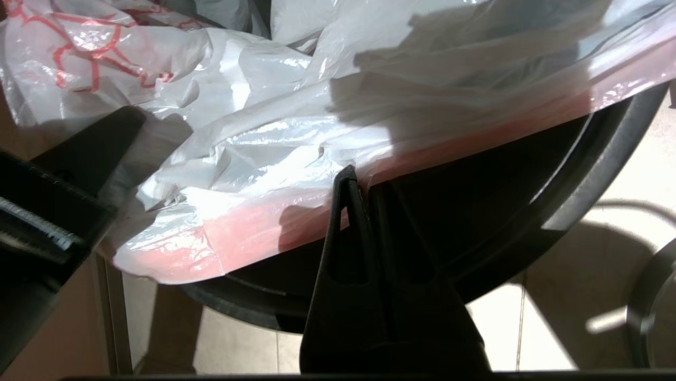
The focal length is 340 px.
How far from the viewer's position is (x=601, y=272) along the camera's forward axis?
1.085 ft

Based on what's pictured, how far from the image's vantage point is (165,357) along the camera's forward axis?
55.5cm

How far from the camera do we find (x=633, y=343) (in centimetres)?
32.7

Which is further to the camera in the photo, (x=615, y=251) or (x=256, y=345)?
(x=256, y=345)

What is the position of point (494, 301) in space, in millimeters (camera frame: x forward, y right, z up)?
(371, 170, -121)

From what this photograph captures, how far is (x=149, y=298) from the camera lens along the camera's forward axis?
1.810 ft

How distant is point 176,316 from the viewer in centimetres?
53.3

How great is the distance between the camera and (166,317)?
1.779ft

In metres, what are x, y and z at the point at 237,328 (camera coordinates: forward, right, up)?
(0.489, -0.145, -0.199)

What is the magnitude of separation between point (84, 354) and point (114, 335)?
0.151 feet

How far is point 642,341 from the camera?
0.32 meters

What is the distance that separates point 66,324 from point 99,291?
0.06 m

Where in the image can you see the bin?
[528, 212]

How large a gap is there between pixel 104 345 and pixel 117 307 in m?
0.06

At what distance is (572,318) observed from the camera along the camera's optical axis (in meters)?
0.34

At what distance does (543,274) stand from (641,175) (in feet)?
0.42

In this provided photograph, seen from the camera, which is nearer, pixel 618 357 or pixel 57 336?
pixel 618 357
